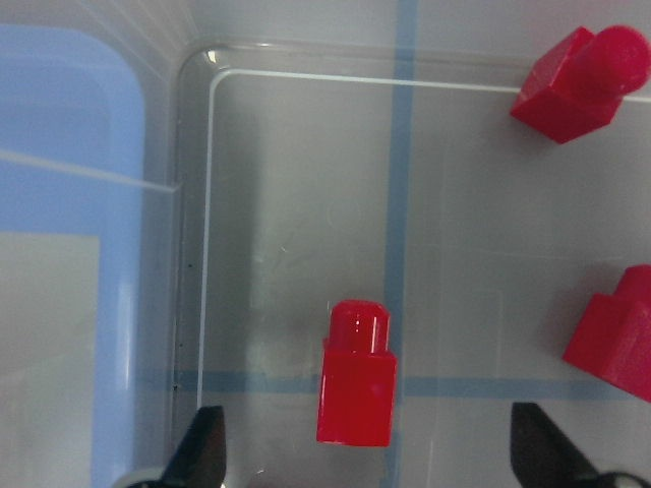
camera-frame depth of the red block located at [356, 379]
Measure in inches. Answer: 7.6 inches
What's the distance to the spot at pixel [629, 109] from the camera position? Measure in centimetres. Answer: 23.5 centimetres
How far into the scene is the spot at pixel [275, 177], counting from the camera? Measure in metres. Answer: 0.227 metres
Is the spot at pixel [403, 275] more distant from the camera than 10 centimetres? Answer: Yes
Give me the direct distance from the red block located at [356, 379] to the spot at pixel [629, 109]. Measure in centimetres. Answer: 19.0 centimetres
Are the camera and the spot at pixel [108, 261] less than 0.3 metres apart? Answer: Yes
